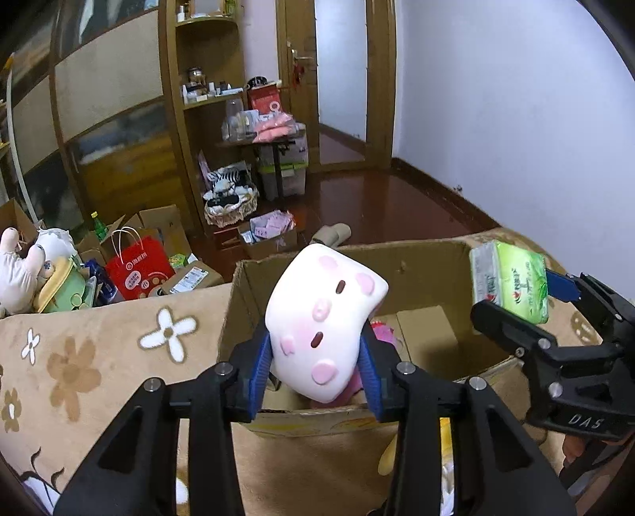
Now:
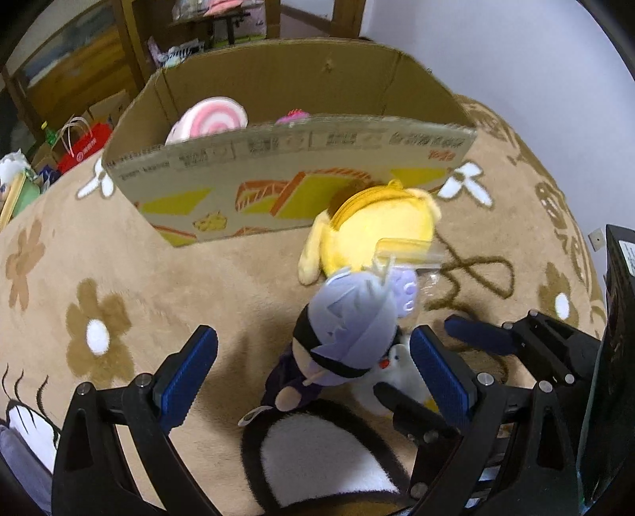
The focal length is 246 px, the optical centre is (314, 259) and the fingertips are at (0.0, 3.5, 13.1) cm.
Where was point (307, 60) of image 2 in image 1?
[385, 264]
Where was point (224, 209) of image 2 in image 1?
[321, 428]
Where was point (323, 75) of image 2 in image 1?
[398, 276]
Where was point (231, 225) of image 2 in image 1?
[321, 432]
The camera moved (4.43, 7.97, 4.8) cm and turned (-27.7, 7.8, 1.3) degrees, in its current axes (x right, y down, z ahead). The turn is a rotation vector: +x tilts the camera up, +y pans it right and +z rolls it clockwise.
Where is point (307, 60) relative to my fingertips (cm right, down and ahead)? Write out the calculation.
In image 1: (385, 264)
Lens distortion: too large to triangulate
Estimated depth ≈ 18.0 cm
Right of the camera ≈ -0.6 cm
Down from the camera ≈ -19.2 cm
From the fingertips = (right, down, depth) - fingertips = (-0.6, -19.2, 18.0) - (0.0, 3.5, 13.1) = (-0.6, -22.7, 4.9) cm
Between the fingers? no
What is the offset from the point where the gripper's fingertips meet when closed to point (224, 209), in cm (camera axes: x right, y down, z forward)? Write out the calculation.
In image 1: (321, 428)
Lens distortion: too large to triangulate
Estimated depth ≈ 16.1 cm
Right of the camera ≈ -6.3 cm
Down from the camera ≈ -3.5 cm
From the fingertips = (right, down, depth) - fingertips = (-6.3, -3.5, 16.1) - (0.0, 3.5, 13.1) = (-6.3, -7.0, 3.0) cm
Between the fingers? no
